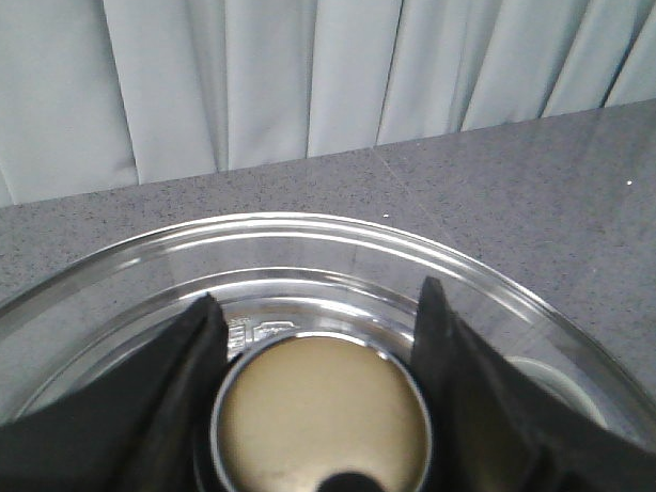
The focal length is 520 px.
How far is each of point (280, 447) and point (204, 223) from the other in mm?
115

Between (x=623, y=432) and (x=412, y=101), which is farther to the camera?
(x=412, y=101)

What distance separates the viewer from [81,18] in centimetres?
42.3

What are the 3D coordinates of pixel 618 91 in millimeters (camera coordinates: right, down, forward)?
(419, -224, 751)

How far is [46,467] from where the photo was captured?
6.2 cm

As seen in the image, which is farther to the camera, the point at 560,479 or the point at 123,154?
the point at 123,154

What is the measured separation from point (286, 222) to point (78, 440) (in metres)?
0.135

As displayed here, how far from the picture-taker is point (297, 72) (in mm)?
543

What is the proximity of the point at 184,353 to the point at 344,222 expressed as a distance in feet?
0.366

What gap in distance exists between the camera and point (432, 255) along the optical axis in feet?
0.626

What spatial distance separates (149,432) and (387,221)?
470 mm

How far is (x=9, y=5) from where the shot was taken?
0.395 meters

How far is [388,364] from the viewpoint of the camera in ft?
0.354

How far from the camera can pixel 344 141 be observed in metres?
0.623

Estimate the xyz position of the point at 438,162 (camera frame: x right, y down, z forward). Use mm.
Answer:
(133, -100, 627)

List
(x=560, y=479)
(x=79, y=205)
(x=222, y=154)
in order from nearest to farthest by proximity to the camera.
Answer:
(x=560, y=479)
(x=79, y=205)
(x=222, y=154)

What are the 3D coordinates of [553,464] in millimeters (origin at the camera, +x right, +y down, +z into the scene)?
(28, 27, 66)

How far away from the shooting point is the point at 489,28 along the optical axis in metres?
0.594

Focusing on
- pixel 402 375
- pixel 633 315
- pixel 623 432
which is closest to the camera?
pixel 402 375

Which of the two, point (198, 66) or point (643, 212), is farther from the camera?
point (643, 212)

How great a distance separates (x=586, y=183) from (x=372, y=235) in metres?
0.515

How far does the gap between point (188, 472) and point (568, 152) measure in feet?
2.233

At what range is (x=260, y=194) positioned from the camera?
1.816 ft
